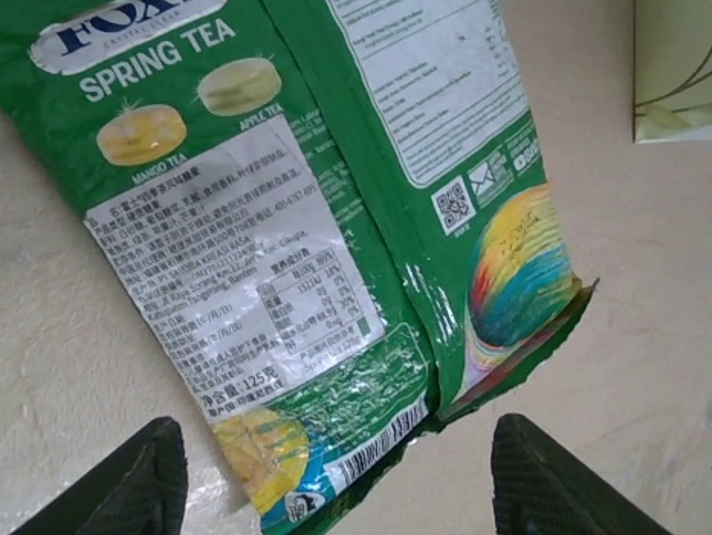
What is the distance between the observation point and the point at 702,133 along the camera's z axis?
269 mm

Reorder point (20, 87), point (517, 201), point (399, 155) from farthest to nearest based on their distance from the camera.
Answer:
point (517, 201) → point (399, 155) → point (20, 87)

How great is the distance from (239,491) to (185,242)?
7.9 centimetres

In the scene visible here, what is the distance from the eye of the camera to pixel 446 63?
15.5 centimetres

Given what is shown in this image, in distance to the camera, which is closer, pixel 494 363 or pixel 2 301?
pixel 2 301

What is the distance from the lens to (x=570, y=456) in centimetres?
8.0

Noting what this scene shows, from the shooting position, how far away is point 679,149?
0.311 m

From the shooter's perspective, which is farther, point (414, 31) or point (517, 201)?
point (517, 201)

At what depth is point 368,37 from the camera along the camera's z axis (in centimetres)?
14.0

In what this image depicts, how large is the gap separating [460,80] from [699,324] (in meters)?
0.266

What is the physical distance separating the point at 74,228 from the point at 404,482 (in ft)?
0.455

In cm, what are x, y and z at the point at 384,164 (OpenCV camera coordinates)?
(0.7, -2.5, 14.4)

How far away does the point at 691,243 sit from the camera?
0.331 m

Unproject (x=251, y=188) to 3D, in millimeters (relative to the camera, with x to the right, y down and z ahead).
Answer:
(-23, -17, 130)

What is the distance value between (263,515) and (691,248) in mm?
279

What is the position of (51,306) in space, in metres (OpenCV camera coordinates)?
(-0.069, 0.009, 0.131)

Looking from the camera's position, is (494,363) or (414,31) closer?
(414,31)

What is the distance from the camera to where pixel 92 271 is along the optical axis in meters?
0.136

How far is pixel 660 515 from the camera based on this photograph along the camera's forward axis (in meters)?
0.341

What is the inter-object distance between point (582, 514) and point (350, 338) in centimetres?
8.4

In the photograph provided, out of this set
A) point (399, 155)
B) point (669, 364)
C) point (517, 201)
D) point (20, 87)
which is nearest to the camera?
point (20, 87)

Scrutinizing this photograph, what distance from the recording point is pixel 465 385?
177mm

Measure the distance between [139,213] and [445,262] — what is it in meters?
0.077
